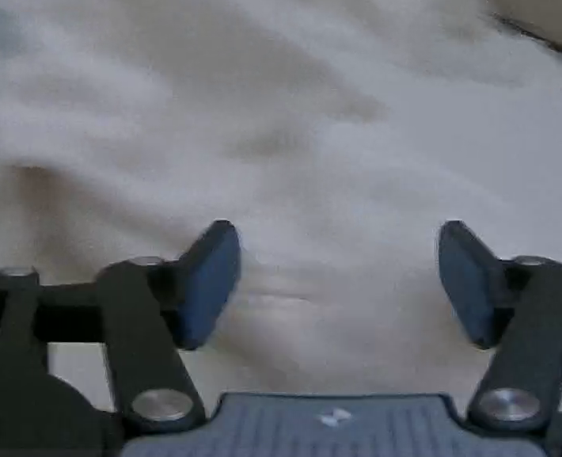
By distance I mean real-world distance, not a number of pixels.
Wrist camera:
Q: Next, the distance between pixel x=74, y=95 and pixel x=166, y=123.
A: 47mm.
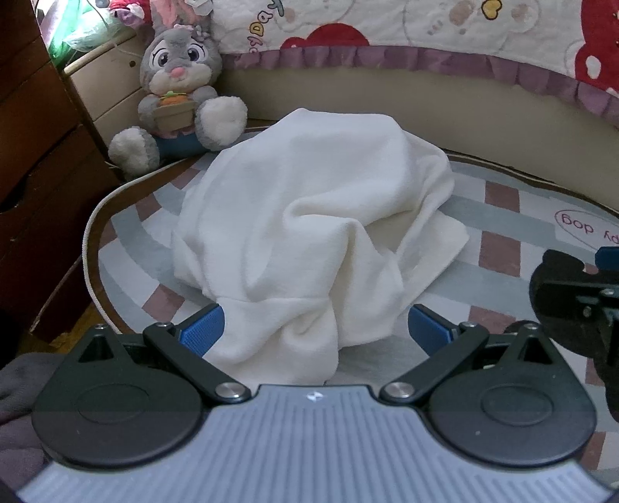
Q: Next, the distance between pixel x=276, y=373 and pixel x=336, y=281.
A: 109mm.
